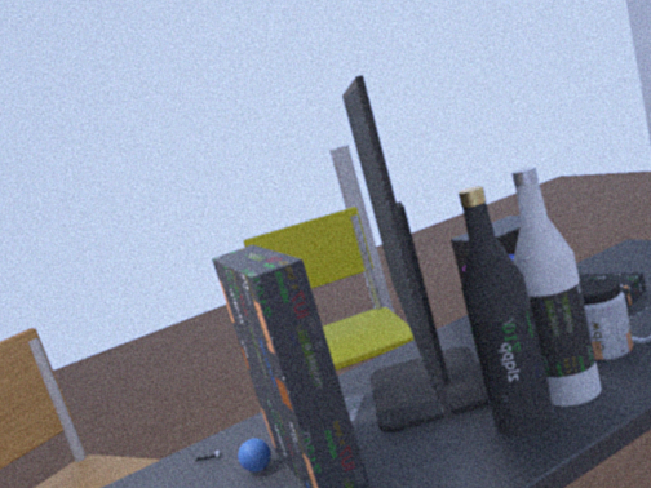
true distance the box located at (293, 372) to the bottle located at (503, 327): 24.5 cm
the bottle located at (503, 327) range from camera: 78.0 cm
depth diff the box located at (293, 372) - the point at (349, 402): -31.0 cm
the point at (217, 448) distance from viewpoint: 103.5 cm
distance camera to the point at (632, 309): 108.2 cm
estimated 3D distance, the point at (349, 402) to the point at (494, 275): 38.1 cm
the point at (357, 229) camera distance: 248.3 cm
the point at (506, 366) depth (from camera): 79.0 cm
